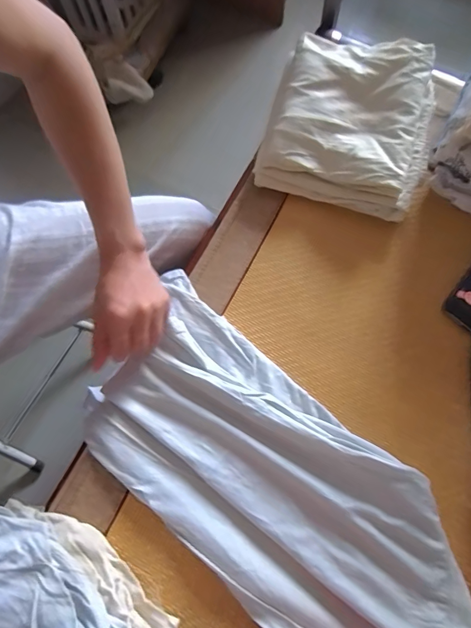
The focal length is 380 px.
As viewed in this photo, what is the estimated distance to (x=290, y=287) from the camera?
462 millimetres

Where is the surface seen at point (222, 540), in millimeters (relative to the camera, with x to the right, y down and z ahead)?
(-12, 213, 389)

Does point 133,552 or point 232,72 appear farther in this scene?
point 232,72

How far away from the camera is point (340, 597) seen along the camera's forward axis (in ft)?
1.232

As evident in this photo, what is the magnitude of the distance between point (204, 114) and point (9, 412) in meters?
1.106

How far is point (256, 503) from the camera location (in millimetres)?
397

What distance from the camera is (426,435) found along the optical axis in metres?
0.419

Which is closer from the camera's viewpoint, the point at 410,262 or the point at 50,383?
the point at 410,262

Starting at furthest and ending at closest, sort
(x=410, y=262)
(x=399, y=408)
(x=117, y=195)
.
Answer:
(x=410, y=262) > (x=399, y=408) > (x=117, y=195)

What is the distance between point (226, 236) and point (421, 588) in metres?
0.413

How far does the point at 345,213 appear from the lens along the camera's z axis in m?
0.490

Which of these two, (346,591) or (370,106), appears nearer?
(346,591)

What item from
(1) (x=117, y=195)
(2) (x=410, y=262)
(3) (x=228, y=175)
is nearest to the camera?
(1) (x=117, y=195)

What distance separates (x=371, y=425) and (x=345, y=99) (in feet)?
1.306

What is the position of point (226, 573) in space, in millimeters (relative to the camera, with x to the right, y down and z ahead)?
(-7, 239, 383)

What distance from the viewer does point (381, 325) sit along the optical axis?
450 mm

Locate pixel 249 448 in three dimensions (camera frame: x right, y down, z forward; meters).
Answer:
(0.015, 0.135, 0.407)

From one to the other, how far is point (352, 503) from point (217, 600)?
0.156 meters

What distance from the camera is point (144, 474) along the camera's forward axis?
16.01 inches

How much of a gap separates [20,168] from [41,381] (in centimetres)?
71.2

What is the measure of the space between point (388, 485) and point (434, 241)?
0.295 metres

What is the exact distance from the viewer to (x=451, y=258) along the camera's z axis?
46.4 centimetres

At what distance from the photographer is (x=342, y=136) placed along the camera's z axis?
17.75 inches
